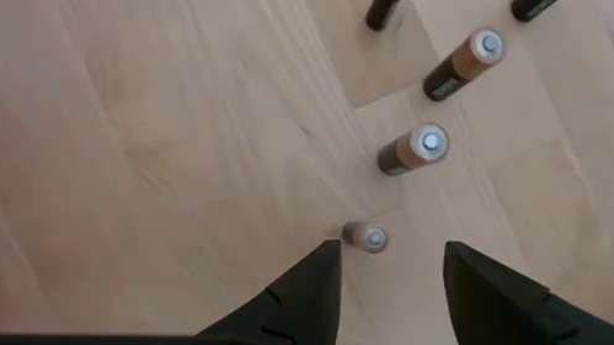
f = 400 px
The axial distance from the jaws to the smallest battery at pixel 366,237 is 2 centimetres.
